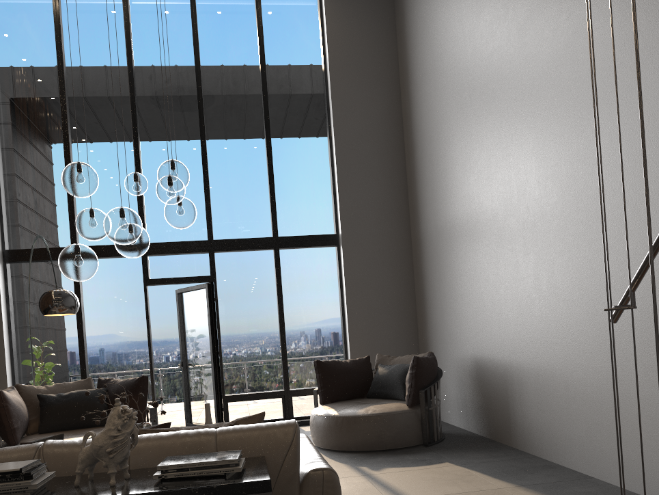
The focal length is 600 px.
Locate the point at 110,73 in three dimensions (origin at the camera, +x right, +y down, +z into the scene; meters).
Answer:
(-2.85, -2.23, 8.18)

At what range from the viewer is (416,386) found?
573cm

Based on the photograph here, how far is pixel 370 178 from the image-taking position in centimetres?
824

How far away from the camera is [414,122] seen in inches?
313

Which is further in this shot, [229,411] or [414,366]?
[229,411]

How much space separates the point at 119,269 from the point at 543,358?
213 inches

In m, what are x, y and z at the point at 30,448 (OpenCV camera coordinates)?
(-1.12, 0.74, 2.13)

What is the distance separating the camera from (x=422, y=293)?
779cm

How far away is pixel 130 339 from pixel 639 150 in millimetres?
6200

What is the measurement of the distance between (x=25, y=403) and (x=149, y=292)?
19672mm

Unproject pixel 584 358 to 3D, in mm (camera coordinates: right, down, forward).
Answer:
(1821, 790, 4225)

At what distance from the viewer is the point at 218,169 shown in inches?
323

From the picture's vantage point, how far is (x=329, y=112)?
846cm

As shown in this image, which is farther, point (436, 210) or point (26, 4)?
point (26, 4)

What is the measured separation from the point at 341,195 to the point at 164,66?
2882 mm

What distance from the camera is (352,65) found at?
8.43m

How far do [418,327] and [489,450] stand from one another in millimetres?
2839

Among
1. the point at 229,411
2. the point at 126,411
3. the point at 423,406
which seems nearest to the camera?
the point at 126,411

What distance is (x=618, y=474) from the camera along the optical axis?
3.82 metres

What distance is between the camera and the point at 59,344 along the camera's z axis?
24.7 ft

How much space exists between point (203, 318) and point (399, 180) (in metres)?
3.24

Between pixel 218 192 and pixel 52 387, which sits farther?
pixel 218 192

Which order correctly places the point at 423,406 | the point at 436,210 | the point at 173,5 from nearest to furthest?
the point at 423,406 → the point at 436,210 → the point at 173,5
